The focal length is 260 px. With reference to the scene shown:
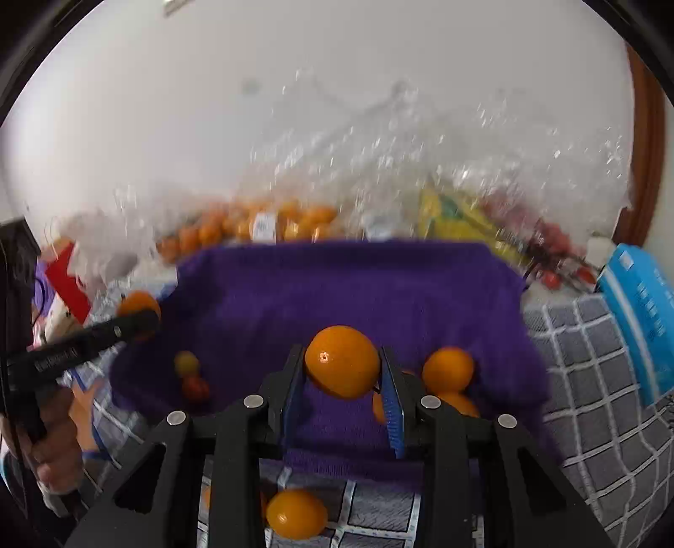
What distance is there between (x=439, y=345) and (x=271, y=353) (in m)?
0.138

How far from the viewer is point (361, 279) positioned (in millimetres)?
261

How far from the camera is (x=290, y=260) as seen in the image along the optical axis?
0.279 metres

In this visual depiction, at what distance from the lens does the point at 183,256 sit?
374 mm

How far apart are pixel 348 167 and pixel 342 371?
275 mm

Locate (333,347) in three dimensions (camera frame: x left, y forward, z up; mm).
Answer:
(3, 104, -25)

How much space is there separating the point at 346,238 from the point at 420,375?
17.6cm

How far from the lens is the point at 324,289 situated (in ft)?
0.853

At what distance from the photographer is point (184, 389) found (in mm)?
170

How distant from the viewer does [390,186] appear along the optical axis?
0.282 m

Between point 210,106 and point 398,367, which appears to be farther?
point 210,106

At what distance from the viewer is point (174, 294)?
23.1cm

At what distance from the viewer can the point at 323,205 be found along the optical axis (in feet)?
1.098

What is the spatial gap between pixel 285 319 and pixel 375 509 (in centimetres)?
17.6

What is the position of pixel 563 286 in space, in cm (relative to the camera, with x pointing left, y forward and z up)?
(-23.5, 20.2, 0.0)

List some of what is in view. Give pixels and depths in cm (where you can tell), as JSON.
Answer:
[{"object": "grey checked blanket", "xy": [607, 426]}, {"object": "towel", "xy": [484, 323], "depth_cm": 18.6}, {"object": "blue tissue pack", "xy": [643, 321]}, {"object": "smooth orange", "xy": [342, 361], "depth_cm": 10.1}]
